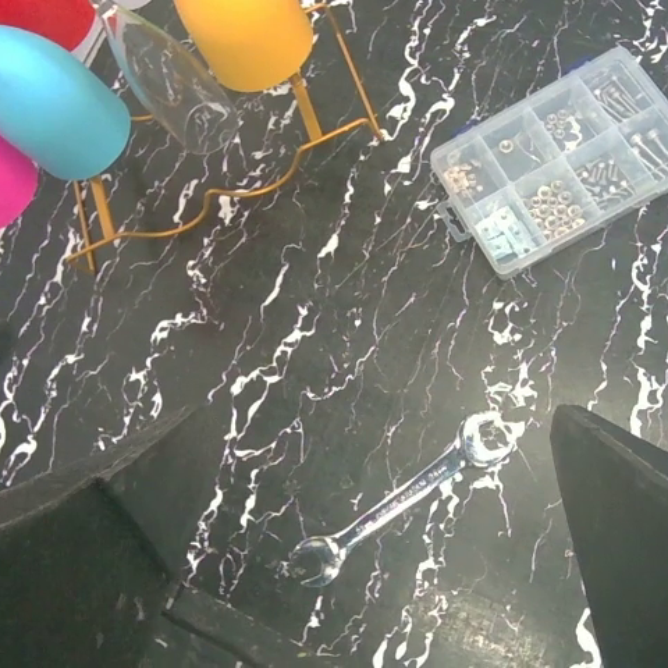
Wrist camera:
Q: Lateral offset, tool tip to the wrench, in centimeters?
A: right: 7.2
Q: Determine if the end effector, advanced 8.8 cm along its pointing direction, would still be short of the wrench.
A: yes
